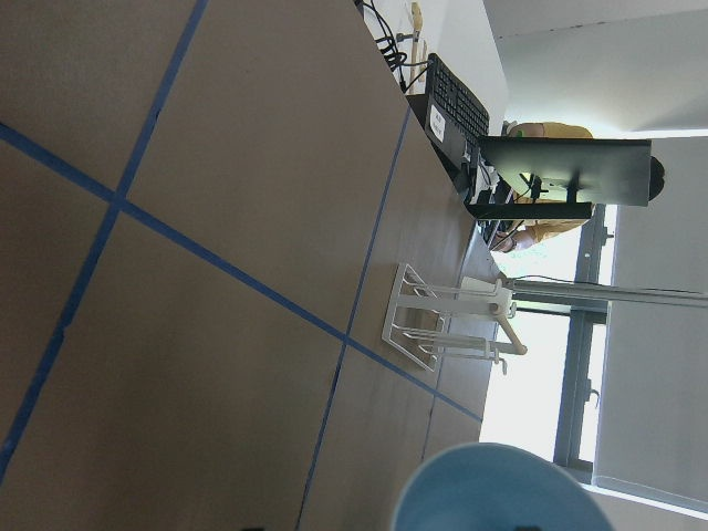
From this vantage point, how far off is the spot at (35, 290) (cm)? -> around 35.3cm
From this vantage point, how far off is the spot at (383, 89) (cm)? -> around 76.3cm
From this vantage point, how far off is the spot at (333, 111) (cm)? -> around 65.4cm
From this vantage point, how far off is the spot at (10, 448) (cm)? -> around 34.5cm
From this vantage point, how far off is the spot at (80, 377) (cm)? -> around 38.5cm
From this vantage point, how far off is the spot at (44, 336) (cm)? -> around 36.0cm
